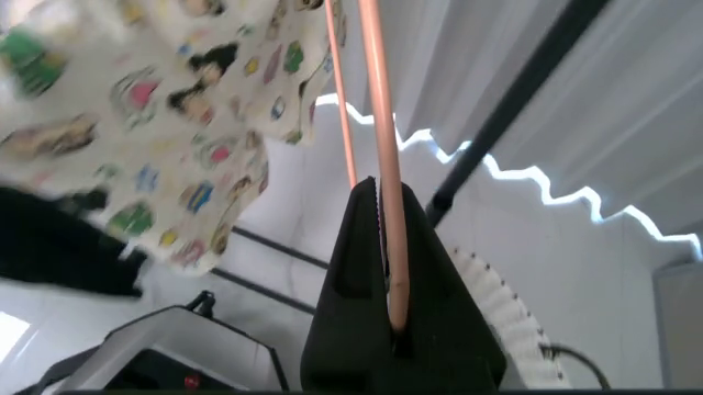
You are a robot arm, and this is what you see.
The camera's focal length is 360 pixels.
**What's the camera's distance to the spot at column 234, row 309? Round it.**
109 cm

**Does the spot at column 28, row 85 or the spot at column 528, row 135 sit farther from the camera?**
The spot at column 528, row 135

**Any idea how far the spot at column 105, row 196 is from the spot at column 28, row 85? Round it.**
13 cm

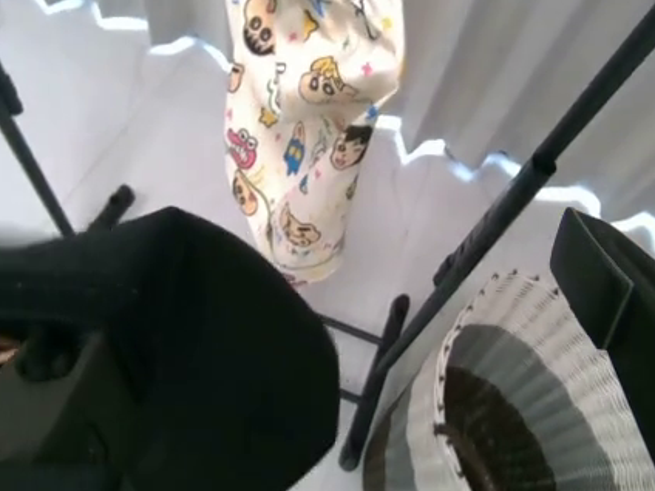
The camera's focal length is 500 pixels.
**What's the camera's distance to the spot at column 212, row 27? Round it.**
141 cm

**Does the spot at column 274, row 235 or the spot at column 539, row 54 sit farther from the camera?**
The spot at column 539, row 54

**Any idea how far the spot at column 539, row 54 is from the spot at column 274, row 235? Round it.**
82 cm

